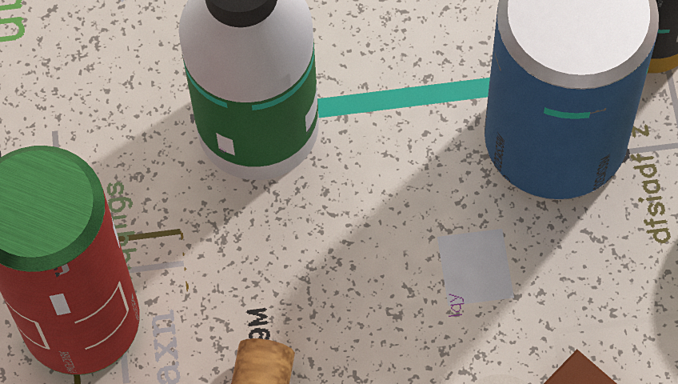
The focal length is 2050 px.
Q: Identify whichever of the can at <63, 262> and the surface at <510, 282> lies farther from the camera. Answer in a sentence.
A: The surface at <510, 282> is more distant.
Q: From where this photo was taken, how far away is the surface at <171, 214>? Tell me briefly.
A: Looks like 0.937 metres.
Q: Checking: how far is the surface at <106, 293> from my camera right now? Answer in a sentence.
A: I'd say 0.841 metres.
